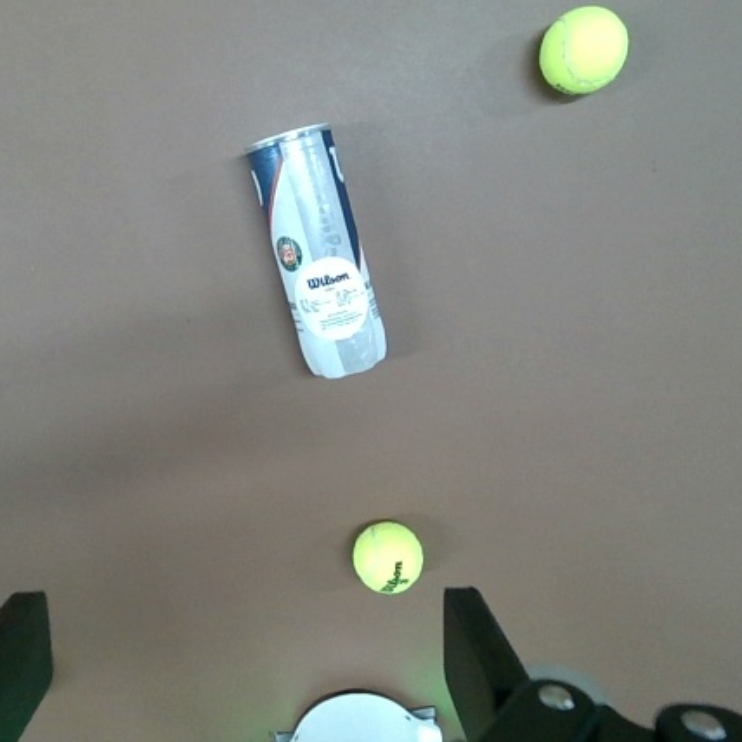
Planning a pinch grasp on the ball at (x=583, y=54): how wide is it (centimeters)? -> 7 centimeters.
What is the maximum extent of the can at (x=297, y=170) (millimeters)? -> 206 millimeters.
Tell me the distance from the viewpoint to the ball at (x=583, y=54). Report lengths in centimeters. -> 53 centimeters.
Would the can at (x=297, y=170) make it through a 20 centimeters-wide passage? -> Yes.
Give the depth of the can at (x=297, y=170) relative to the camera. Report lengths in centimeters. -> 54 centimeters.
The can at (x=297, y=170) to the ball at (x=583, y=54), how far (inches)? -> 10 inches.
